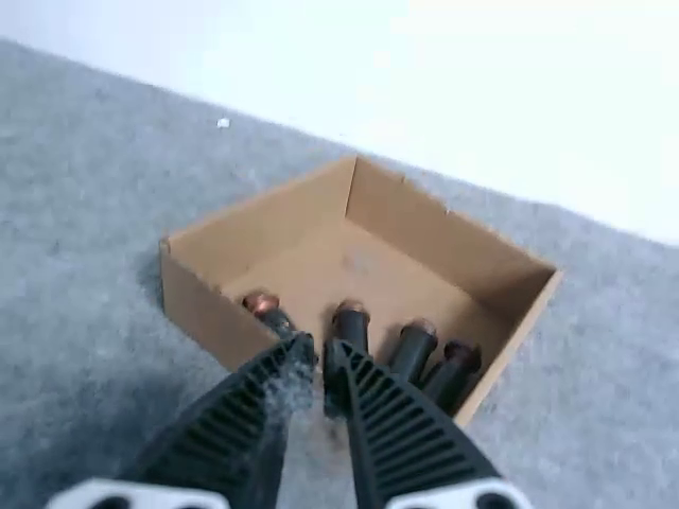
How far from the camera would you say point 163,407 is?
0.682 feet

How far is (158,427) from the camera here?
0.201 metres

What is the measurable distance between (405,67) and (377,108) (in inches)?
1.68

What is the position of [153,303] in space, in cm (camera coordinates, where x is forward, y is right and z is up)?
(25.0, -10.3, -2.5)

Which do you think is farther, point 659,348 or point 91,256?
point 659,348

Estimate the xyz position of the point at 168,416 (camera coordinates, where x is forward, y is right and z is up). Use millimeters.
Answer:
(205, -78, -69)

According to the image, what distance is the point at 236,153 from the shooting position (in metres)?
0.387

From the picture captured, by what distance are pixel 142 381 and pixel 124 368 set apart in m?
0.011

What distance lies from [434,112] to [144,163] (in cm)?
24.0

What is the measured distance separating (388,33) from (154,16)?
20.1cm

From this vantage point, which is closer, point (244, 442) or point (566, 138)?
point (244, 442)

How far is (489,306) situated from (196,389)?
0.183m

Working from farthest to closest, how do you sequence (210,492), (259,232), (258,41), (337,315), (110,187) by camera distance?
1. (258,41)
2. (110,187)
3. (259,232)
4. (337,315)
5. (210,492)

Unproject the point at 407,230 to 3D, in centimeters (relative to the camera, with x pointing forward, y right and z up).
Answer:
(31.7, 3.7, 1.6)

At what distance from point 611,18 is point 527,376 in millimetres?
275

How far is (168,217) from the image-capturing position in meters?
0.305

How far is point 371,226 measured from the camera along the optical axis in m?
0.333

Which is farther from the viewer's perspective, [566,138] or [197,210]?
[566,138]

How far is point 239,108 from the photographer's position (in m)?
0.446

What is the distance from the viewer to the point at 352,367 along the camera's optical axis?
0.371ft

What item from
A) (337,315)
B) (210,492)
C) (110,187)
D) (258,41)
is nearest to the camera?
(210,492)

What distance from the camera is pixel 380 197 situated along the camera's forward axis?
321 mm

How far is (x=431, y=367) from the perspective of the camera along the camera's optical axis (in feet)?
0.836
